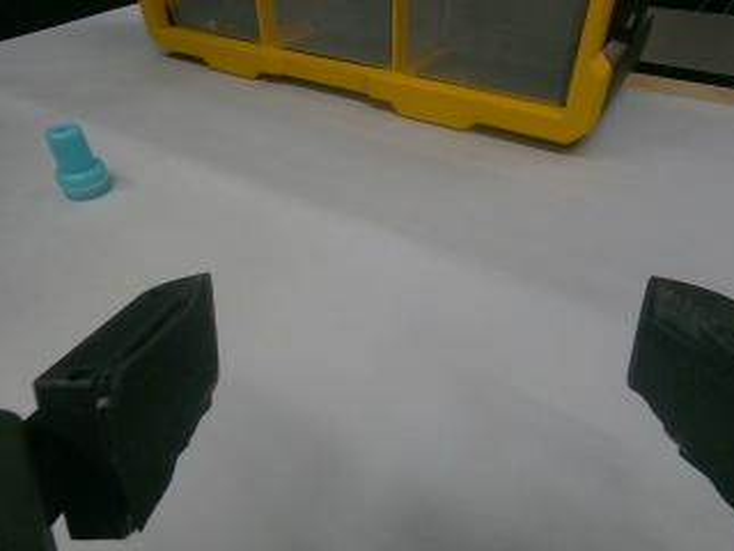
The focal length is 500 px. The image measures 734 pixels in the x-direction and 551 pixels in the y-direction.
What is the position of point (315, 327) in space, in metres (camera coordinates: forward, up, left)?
(0.205, -0.021, 0.021)

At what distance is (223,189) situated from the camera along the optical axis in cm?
28.5

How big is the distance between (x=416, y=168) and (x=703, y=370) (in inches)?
9.29

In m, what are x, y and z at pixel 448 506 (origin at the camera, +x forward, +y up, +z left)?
(0.149, -0.070, -0.025)

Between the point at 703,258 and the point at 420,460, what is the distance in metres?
0.17

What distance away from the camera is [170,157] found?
31.6 cm

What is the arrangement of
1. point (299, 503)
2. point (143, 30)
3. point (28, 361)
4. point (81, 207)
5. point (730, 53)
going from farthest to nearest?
point (730, 53) → point (143, 30) → point (81, 207) → point (28, 361) → point (299, 503)

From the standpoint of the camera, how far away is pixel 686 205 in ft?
0.85

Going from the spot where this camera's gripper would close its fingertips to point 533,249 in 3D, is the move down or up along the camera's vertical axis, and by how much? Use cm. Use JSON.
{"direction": "up", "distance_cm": 2.1}

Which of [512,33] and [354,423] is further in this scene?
[512,33]

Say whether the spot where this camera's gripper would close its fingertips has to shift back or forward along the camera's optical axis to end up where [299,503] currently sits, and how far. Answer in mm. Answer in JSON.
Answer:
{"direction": "forward", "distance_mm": 39}

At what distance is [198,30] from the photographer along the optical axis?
43.1 centimetres

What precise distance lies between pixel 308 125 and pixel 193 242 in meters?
0.14

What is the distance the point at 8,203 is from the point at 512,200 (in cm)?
28.2

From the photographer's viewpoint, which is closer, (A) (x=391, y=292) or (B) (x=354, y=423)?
(B) (x=354, y=423)

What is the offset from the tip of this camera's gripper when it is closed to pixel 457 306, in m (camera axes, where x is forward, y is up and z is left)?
(0.098, -0.005, -0.028)

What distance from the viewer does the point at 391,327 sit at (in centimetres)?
20.4

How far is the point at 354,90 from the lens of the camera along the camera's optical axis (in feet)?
1.19

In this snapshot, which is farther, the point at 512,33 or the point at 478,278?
the point at 512,33

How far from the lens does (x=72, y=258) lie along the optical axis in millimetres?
242

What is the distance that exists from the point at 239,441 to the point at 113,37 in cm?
49.7

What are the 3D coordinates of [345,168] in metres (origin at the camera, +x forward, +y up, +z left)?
(0.298, 0.064, 0.013)

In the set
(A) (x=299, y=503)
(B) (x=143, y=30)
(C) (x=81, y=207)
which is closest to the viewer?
(A) (x=299, y=503)

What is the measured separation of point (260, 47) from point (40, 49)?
25.0 cm

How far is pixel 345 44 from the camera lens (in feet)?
1.17

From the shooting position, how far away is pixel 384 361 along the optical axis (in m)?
0.19

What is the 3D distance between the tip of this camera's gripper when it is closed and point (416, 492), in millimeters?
71
